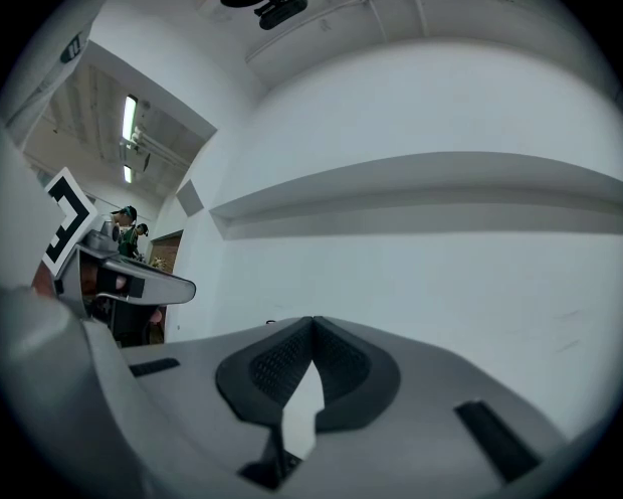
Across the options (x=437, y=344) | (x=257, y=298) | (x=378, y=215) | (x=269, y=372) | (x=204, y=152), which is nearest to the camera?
(x=269, y=372)

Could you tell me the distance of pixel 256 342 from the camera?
6.9cm

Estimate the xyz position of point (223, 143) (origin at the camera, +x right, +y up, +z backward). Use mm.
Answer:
(-638, 759, -865)

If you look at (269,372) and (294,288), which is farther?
(294,288)

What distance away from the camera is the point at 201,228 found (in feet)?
2.621

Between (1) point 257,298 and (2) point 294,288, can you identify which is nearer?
(2) point 294,288

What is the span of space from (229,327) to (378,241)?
778 mm

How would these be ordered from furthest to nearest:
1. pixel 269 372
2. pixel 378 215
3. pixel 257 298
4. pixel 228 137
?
pixel 228 137 > pixel 257 298 > pixel 378 215 > pixel 269 372

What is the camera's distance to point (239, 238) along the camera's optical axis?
813mm

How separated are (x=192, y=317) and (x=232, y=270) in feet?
1.330

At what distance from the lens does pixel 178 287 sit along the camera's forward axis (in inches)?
6.73

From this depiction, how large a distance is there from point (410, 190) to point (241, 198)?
0.670 m

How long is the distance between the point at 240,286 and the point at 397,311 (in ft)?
2.205

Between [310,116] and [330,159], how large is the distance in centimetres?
37.7

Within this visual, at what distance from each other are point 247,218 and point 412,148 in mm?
820

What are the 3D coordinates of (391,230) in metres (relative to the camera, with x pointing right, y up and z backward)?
(0.237, 0.054, -0.418)

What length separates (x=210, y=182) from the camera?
78.9cm

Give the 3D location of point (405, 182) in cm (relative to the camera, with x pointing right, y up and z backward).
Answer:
(26.4, 18.5, -36.3)

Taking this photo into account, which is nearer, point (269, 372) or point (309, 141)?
point (269, 372)

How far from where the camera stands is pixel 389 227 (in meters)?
0.423

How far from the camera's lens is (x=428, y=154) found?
0.261 metres

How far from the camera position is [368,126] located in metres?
0.372

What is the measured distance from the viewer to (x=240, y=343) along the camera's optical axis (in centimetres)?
6.7
